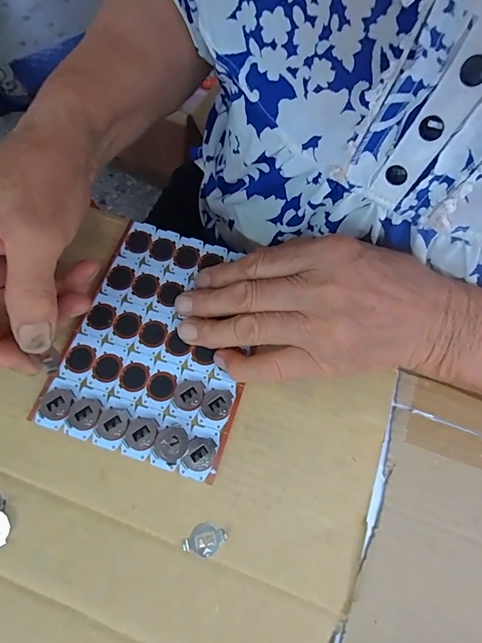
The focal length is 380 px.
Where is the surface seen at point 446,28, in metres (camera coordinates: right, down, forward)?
(0.086, -0.123, 0.161)

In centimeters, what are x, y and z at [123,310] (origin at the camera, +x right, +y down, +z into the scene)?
(-7.8, -0.7, 25.3)

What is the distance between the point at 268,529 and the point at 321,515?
31 mm

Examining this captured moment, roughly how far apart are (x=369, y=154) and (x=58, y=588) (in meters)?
0.28

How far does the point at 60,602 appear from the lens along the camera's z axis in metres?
0.20

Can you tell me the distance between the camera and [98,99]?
234mm

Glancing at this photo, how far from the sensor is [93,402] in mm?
229

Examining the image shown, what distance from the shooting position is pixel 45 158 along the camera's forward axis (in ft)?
0.62

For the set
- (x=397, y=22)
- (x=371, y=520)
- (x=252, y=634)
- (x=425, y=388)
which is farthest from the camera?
(x=425, y=388)

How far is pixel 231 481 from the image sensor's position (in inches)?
8.65

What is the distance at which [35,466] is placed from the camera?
22.0cm

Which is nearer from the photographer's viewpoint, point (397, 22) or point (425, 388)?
point (397, 22)

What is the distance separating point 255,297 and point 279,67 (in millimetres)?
132

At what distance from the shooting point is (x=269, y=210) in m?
0.28

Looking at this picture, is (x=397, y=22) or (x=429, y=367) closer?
(x=397, y=22)

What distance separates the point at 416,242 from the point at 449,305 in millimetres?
45

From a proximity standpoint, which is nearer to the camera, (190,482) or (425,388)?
(190,482)

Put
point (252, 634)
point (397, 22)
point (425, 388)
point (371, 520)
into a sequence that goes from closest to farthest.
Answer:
point (397, 22)
point (252, 634)
point (371, 520)
point (425, 388)

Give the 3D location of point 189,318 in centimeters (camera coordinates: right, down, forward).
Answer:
(-3.3, -0.2, 24.5)

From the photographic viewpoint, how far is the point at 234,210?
0.31 metres

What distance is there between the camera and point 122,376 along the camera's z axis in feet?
0.78

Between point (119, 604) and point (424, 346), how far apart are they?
0.21 m

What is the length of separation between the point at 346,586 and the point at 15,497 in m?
0.19
